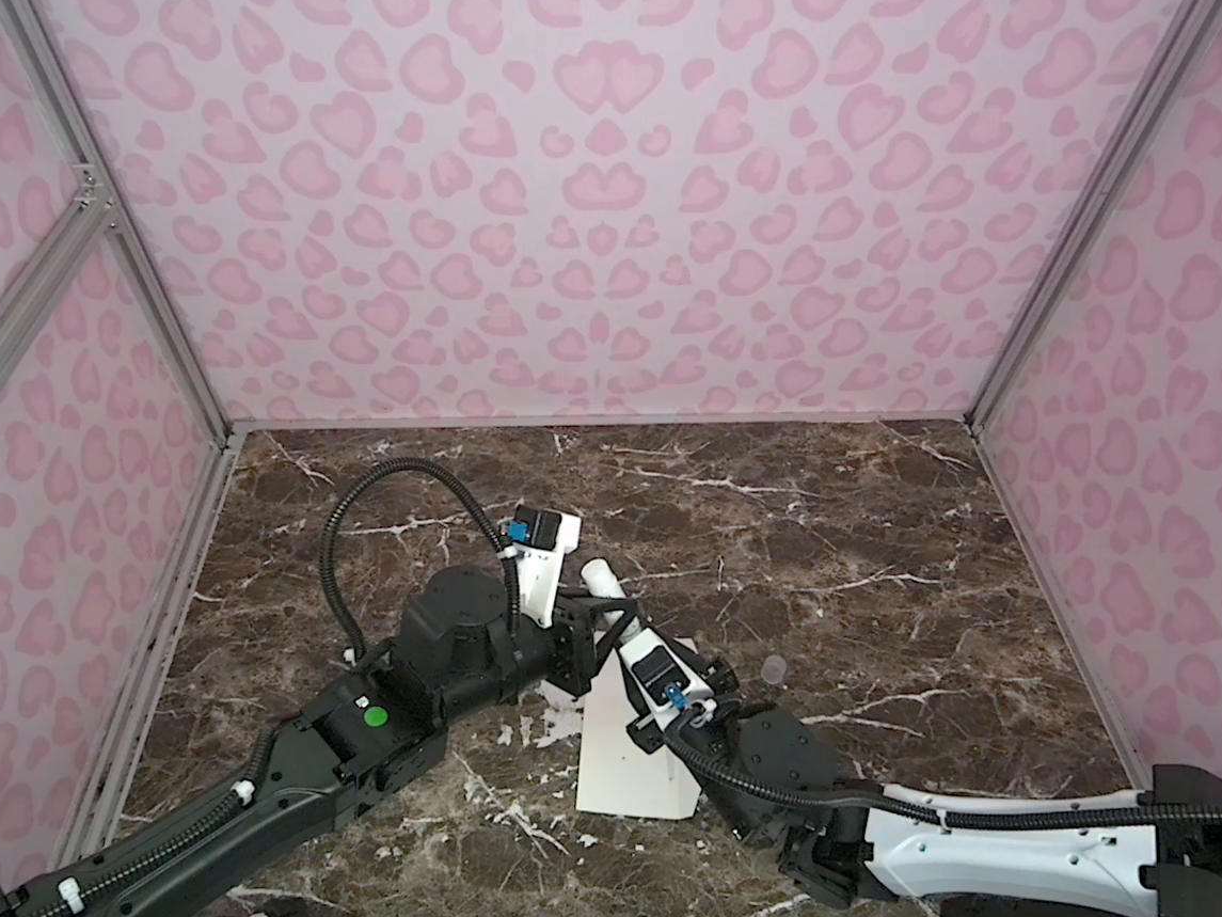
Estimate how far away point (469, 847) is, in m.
0.842
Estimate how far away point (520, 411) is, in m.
1.262
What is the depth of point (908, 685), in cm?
95.2
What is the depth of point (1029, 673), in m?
0.961
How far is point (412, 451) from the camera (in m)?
1.198
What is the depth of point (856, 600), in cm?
103.0
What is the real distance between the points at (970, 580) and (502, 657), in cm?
73.3
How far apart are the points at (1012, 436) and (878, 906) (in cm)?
74.6
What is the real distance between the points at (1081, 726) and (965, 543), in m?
0.263
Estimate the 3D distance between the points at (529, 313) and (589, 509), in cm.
28.9
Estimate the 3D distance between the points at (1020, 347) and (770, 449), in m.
0.372
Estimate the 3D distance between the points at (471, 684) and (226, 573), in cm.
60.9
